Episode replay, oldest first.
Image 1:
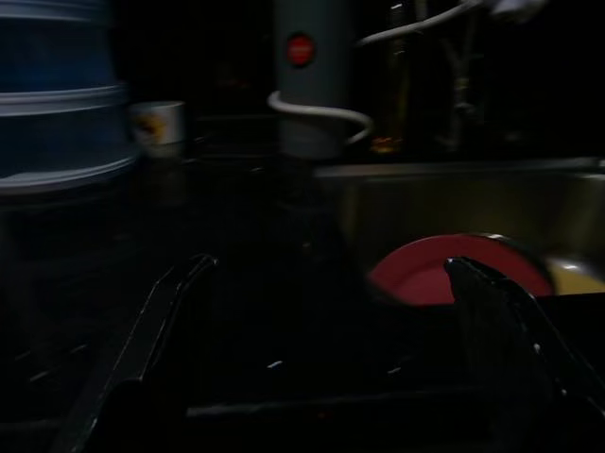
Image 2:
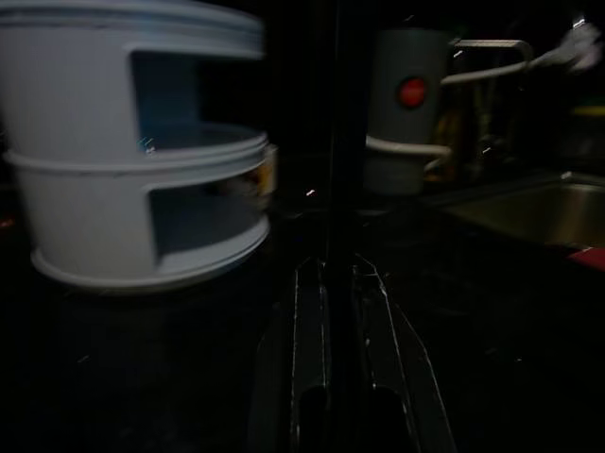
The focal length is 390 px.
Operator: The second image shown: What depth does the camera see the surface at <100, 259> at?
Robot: Looks like 326 millimeters.
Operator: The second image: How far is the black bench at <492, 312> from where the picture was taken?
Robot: Approximately 321 millimeters.
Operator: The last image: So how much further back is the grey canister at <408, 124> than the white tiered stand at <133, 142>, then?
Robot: It's 269 millimeters farther away.
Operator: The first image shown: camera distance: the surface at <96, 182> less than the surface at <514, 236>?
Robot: yes
